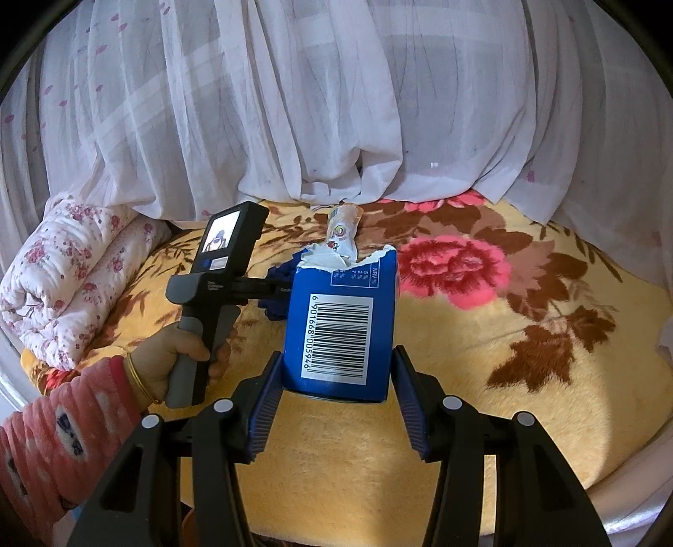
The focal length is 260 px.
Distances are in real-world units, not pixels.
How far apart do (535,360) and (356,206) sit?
391mm

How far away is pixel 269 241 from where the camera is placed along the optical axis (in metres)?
0.522

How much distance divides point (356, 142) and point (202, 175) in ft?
1.259

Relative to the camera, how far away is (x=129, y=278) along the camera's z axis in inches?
20.66

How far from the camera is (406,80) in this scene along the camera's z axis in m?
0.391

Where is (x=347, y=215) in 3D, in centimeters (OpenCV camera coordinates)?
(1.5, -13.6, 44.6)

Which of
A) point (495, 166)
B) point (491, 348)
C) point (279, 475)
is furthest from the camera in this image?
point (495, 166)

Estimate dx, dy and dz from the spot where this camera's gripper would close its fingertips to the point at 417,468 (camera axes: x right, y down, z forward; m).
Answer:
(0.060, 0.100, 0.030)

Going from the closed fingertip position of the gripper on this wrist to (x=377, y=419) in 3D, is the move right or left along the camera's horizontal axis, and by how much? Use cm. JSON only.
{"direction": "right", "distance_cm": 3.3}

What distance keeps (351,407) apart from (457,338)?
142mm

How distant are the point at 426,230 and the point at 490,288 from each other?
0.174m

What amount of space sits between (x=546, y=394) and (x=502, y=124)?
1.712 feet

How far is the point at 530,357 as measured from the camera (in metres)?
0.204

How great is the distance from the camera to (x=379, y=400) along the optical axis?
98 millimetres

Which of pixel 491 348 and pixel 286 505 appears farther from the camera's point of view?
pixel 491 348

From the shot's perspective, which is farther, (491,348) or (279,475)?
(491,348)

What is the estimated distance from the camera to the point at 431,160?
1.619 ft

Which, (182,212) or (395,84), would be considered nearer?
(395,84)

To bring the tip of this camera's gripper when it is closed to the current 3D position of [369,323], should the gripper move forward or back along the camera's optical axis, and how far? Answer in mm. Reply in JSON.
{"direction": "back", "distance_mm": 23}

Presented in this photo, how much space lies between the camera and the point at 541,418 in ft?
0.485

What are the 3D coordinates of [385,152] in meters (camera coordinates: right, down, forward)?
(0.095, -0.281, 0.460)

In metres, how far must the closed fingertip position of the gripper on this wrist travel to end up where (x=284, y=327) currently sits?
0.226

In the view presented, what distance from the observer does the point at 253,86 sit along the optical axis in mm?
380

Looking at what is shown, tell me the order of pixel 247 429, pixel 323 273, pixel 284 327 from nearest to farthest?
pixel 247 429 < pixel 323 273 < pixel 284 327

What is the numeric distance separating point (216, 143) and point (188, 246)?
0.282m

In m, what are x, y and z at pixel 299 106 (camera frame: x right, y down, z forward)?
(-0.082, -0.390, 0.436)

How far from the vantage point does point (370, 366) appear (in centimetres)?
10.2
